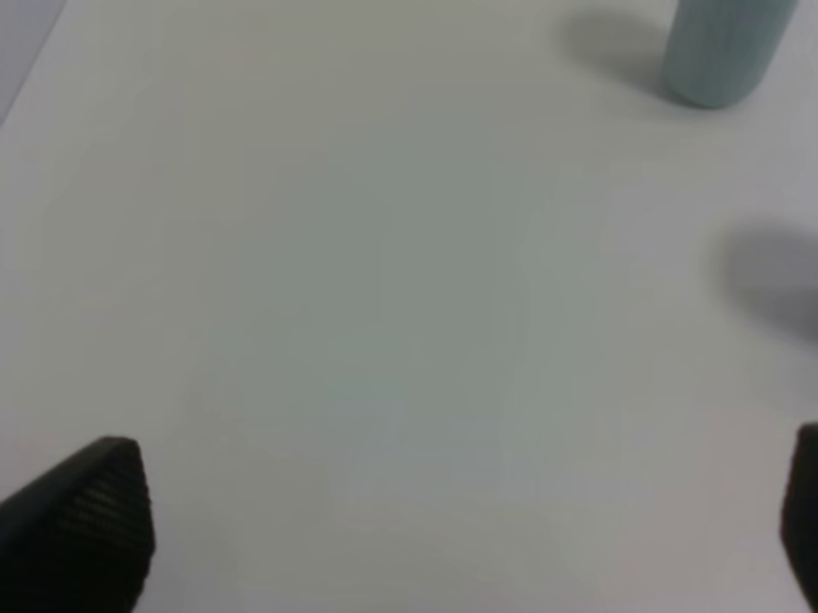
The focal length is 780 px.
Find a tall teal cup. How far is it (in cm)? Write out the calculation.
Location: (722, 45)
Opposite edges: (671, 32), (771, 59)
Size in the image = √((771 − 671)² + (59 − 32)²) = 104 px
Physical size ≈ 5.4 cm
Depth = focal length × physical size / size in the image = 780 × 5.4 / 104 = 40.5 cm
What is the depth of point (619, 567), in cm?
30.0
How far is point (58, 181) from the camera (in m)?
0.421
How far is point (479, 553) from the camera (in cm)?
30.4
